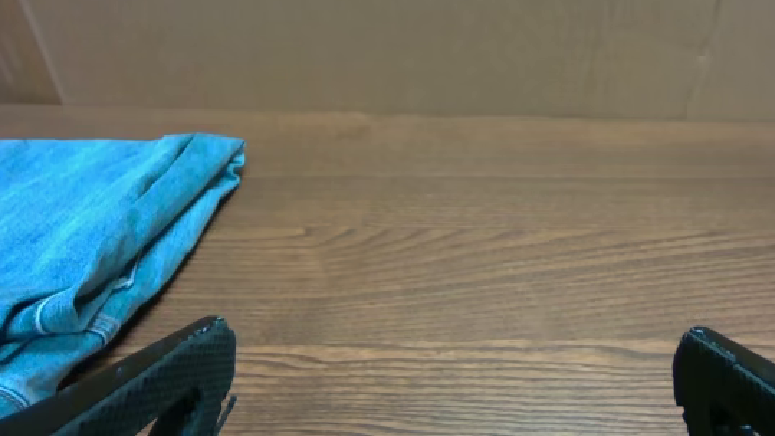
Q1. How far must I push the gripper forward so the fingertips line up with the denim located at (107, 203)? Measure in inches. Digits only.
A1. 8.6

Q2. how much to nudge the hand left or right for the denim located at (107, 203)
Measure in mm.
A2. 253 left

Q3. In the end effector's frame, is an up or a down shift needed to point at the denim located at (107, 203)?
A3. down

